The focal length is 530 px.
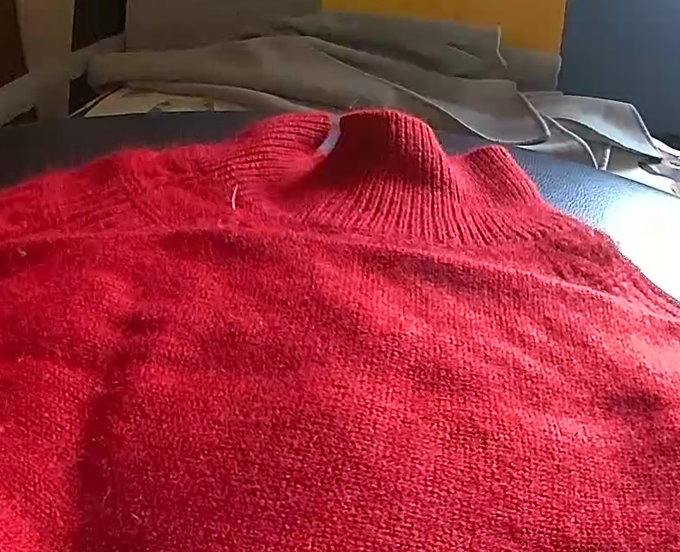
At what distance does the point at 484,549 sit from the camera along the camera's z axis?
99mm

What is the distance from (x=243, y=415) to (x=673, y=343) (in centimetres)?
14.6

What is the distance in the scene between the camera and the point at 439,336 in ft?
0.487

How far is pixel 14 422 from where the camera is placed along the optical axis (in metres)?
0.119

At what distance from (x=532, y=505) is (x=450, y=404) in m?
0.033

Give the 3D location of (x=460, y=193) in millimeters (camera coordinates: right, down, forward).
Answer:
(55, -39, 236)

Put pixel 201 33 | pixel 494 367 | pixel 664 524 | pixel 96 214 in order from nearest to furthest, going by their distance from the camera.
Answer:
pixel 664 524 → pixel 494 367 → pixel 96 214 → pixel 201 33

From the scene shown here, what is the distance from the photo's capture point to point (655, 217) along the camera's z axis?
0.954ft

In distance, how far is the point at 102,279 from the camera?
0.552ft

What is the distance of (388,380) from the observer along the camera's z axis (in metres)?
0.133

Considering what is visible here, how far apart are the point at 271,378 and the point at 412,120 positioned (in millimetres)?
164

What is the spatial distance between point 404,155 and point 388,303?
107 millimetres

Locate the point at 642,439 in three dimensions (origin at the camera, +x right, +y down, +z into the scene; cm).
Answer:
(8.2, 3.9, 11.9)

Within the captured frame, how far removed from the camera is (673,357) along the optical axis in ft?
0.488

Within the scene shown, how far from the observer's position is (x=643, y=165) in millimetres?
585

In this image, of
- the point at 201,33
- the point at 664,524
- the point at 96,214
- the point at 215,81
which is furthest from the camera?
the point at 201,33

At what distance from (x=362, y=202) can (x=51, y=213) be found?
142 millimetres

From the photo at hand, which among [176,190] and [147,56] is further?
[147,56]

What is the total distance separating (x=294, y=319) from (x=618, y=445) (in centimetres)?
9.7

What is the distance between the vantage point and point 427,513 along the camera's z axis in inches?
4.10

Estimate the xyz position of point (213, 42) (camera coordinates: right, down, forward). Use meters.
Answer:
(-0.212, -0.428, 0.855)

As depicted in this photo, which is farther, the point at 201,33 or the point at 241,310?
the point at 201,33

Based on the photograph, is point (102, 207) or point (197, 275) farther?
point (102, 207)
